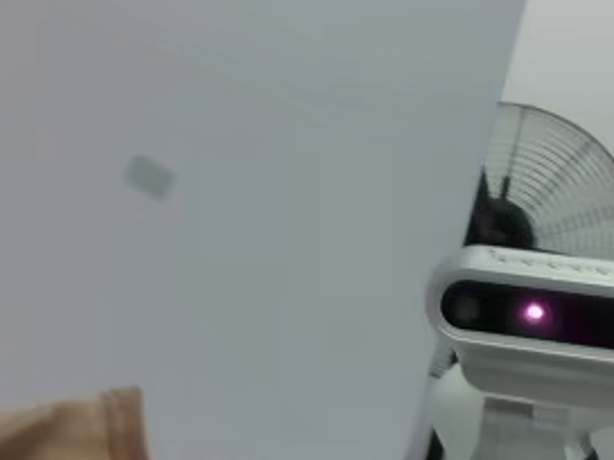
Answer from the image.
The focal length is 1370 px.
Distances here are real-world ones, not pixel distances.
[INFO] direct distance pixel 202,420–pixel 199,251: 0.107 m
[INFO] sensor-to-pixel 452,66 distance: 0.848 m
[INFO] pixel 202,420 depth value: 0.859 m
